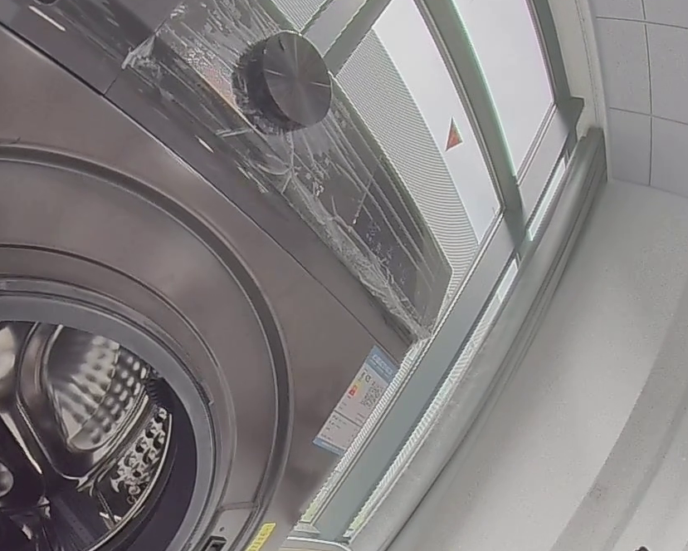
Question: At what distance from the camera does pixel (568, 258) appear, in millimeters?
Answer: Approximately 2501 millimeters.

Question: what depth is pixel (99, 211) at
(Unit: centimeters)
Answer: Maybe 21.3 centimeters.

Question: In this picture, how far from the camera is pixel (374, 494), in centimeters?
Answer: That's 202.7 centimeters.

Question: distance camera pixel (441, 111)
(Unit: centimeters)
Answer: 170.4 centimeters or so.

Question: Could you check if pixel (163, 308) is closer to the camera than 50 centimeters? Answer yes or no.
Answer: Yes.

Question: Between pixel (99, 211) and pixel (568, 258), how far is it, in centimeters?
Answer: Just about 270.0 centimeters.

